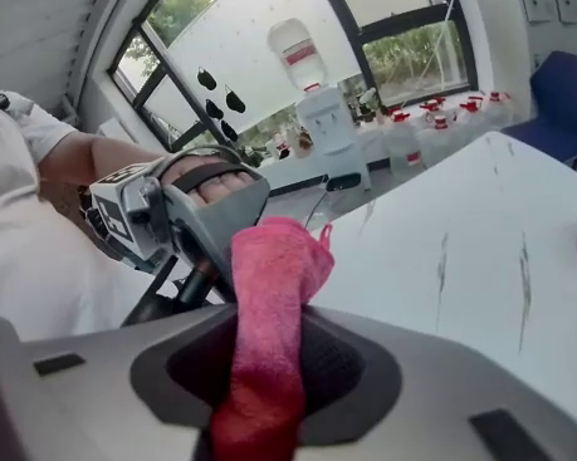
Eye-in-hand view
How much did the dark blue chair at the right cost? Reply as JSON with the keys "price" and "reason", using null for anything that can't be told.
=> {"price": null, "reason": "The photo doesn't show what the chair cost."}
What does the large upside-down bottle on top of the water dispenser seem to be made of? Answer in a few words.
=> Clear plastic
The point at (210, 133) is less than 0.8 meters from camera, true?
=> no
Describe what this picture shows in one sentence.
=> A gripper holds a pink cloth beside a white table while a person in white holds another grey device, with a water dispenser, plastic jugs and windows in the background.
